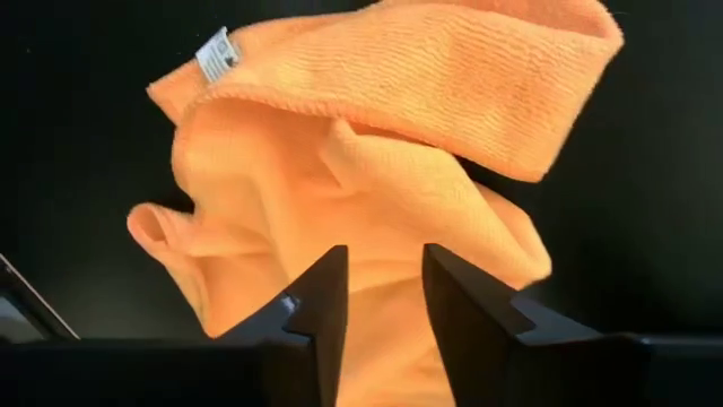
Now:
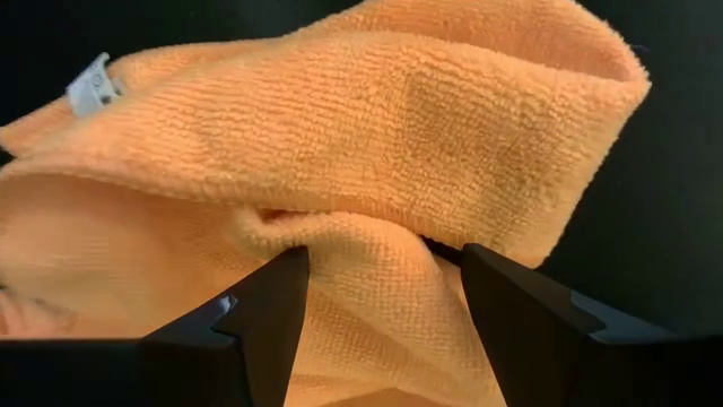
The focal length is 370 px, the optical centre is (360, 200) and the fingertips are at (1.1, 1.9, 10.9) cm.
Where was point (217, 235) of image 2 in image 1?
[314, 149]
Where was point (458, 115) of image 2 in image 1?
[485, 63]
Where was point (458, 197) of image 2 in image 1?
[485, 124]
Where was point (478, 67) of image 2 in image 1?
[499, 28]
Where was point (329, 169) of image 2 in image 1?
[398, 97]
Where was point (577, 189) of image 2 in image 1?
[569, 118]
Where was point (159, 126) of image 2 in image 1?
[286, 66]
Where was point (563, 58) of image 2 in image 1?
[560, 21]
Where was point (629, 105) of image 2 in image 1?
[606, 55]
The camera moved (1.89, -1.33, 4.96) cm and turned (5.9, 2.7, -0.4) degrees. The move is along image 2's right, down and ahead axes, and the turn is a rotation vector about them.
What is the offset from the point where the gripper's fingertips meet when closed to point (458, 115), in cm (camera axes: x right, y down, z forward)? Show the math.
Match in image 1: (485, 63)
Lens distortion: small
Without the rotation = (485, 63) rotated by (-5.9, -2.7, 0.4) degrees = (463, 107)
Disparity in y = 107 - 115 = -8 px, too small to triangulate
Depth: about 9.6 cm
Right of the camera = (x - centre x) * depth / focal length = (458 - 360) * 9.6 / 370 = 2.5 cm
Down from the camera = (y - centre y) * depth / focal length = (115 - 200) * 9.6 / 370 = -2.2 cm
Offset = (right, down, depth) - fingertips = (2.5, -2.2, 9.6) - (1.1, 1.9, 10.9) = (1.4, -4.1, -1.3) cm
Between the fingers? no
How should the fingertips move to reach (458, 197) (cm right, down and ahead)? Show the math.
Match in image 1: (485, 124)
Lens distortion: small
Without the rotation = (485, 124) rotated by (-5.9, -2.7, 0.4) degrees = (464, 165)
Disparity in y = 165 - 197 = -32 px
Pixels from centre = 165 - 200 = -35 px
Depth = (focal length * move down - pixels from centre * move ahead) / disparity = (370 * (-1.33) - (-35) * 4.96) / (-32) = (-492.1 - (-173.6)) / (-32) = -318.5 / (-32) = 10.0 cm
Right of the camera = (x - centre x) * depth / focal length = (458 - 360) * 10.0 / 370 = 2.6 cm
Down from the camera = (y - centre y) * depth / focal length = (197 - 200) * 10.0 / 370 = -0.1 cm
Offset = (right, down, depth) - fingertips = (2.6, -0.1, 10.0) - (1.1, 1.9, 10.9) = (1.5, -2.0, -0.9) cm
Between the fingers? no
